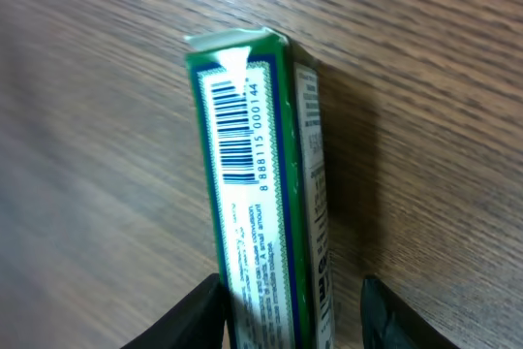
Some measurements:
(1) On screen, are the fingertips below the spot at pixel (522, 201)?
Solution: Yes.
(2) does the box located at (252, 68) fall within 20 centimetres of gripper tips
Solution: yes
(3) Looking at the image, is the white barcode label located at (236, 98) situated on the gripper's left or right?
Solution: Left, I think.
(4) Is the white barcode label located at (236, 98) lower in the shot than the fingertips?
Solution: No.
